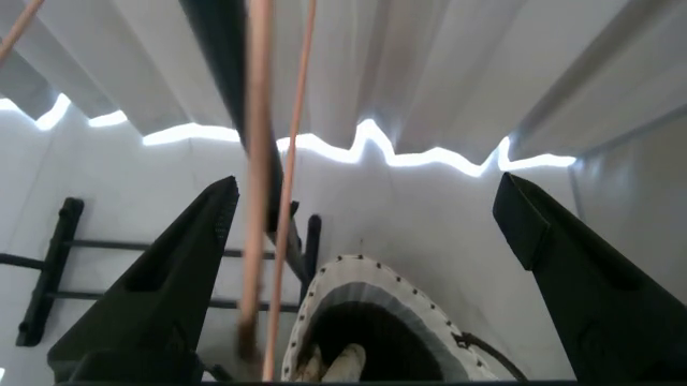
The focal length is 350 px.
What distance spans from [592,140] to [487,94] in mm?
465

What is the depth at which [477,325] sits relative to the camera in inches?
39.59

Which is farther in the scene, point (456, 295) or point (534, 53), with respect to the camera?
point (456, 295)

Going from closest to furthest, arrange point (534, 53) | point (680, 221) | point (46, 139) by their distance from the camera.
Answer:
point (534, 53)
point (680, 221)
point (46, 139)

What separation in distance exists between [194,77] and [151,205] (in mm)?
428

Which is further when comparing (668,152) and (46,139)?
(46,139)

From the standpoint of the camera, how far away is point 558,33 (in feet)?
2.117

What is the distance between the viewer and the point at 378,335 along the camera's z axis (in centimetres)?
85.3

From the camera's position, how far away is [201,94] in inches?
37.75

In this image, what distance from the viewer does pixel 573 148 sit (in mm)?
1088

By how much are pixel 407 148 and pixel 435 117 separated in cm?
17.5

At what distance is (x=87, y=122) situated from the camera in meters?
1.107

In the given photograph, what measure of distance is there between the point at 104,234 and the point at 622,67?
1.403m

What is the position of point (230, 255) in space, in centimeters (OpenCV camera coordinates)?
(-32.5, 19.0, 101.5)

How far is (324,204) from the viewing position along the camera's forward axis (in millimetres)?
1083

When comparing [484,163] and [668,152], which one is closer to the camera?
[668,152]

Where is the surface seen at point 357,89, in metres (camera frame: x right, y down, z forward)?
(0.041, -0.245, 0.833)

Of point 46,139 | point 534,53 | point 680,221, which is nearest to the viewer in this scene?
point 534,53

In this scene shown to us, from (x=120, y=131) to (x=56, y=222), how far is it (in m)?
0.332

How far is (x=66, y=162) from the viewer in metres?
1.075

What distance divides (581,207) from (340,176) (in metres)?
0.800

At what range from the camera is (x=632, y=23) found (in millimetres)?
639

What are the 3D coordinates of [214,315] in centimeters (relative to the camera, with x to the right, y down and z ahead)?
(-35.7, 35.2, 97.0)
